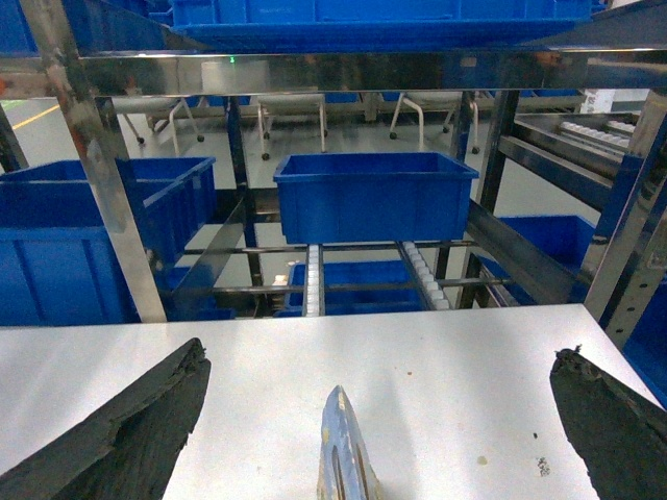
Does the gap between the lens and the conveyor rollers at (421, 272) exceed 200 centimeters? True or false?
false
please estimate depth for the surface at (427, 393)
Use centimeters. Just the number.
49.1
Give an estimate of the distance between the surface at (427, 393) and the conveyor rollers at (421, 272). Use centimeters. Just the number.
40.4
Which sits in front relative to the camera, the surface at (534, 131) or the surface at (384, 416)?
surface at (384, 416)
